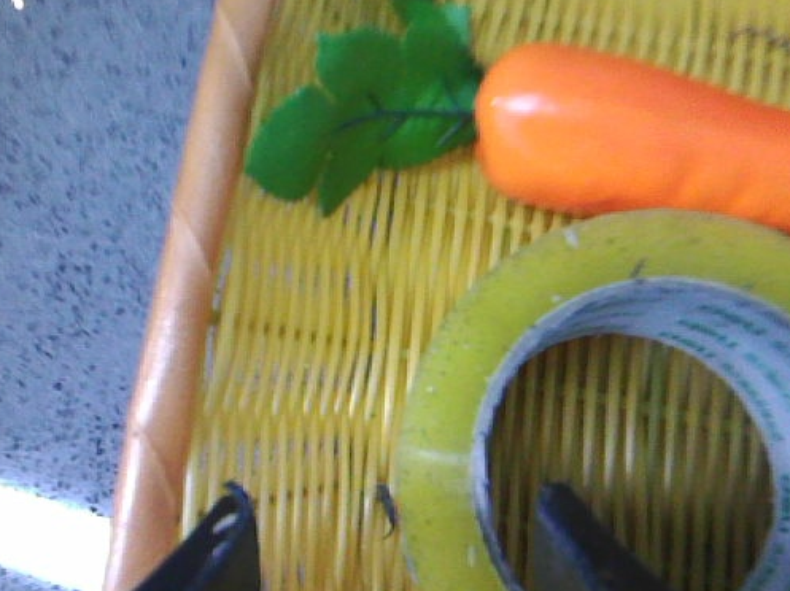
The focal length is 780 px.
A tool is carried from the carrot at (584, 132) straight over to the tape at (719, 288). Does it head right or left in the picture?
right
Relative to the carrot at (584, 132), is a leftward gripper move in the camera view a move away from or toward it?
away from
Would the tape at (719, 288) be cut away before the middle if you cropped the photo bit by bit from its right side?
yes
